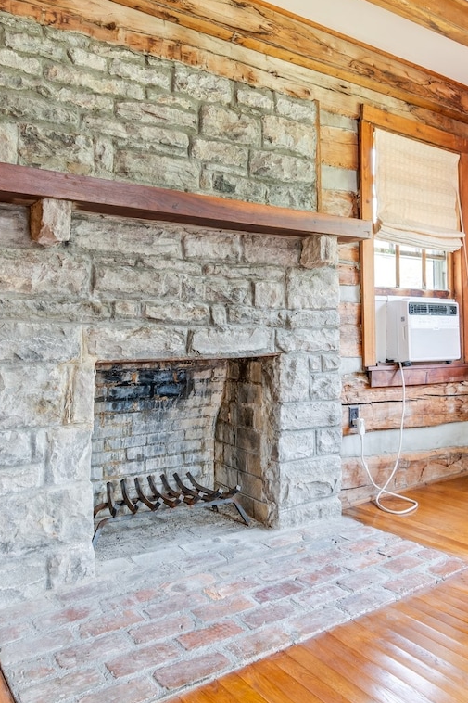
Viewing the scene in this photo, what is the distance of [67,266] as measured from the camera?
221cm

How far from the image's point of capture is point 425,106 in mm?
3631

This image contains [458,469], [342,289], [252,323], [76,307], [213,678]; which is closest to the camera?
[213,678]

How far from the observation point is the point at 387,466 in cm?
351

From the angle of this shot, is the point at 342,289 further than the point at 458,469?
No

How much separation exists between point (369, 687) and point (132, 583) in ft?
3.35

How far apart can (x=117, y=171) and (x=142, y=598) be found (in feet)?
5.86

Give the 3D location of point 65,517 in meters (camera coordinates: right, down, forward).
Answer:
(-0.68, 0.67, 2.24)

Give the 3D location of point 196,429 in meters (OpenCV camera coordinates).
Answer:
(-0.21, 0.44, 3.07)

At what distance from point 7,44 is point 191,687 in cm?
242

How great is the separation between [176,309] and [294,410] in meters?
0.86

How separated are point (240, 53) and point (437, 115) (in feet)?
5.74

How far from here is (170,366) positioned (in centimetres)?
282

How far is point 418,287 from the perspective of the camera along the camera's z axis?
12.5 feet

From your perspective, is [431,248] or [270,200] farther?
[431,248]

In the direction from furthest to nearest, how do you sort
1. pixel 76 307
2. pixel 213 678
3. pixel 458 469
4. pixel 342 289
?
1. pixel 458 469
2. pixel 342 289
3. pixel 76 307
4. pixel 213 678

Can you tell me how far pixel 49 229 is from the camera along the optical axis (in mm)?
2027

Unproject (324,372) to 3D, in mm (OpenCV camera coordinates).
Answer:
(497, 111, 2963)

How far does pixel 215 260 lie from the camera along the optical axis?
2591 mm

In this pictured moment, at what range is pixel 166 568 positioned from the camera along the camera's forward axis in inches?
95.2

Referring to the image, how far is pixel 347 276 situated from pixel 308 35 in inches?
54.5

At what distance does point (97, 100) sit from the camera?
7.59 feet
